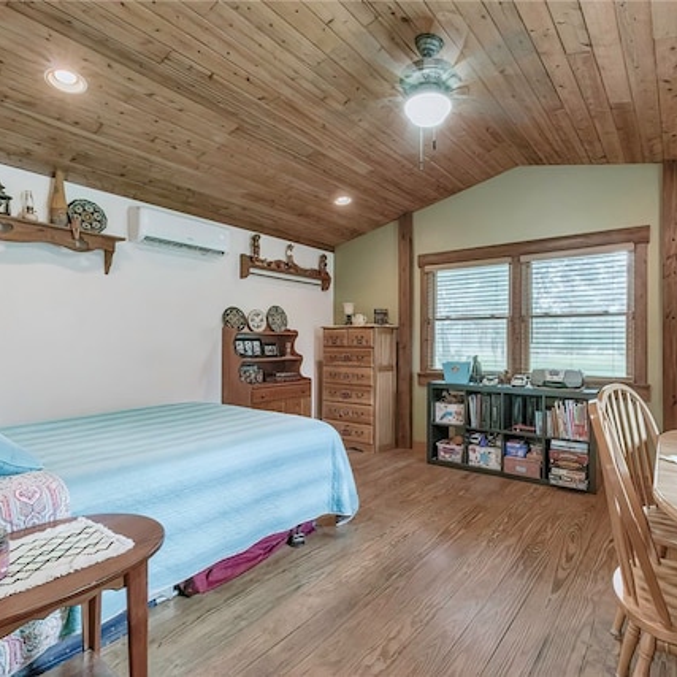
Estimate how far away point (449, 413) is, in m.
4.20
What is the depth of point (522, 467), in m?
3.71
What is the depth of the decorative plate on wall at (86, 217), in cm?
320.3
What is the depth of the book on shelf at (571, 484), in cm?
346.0
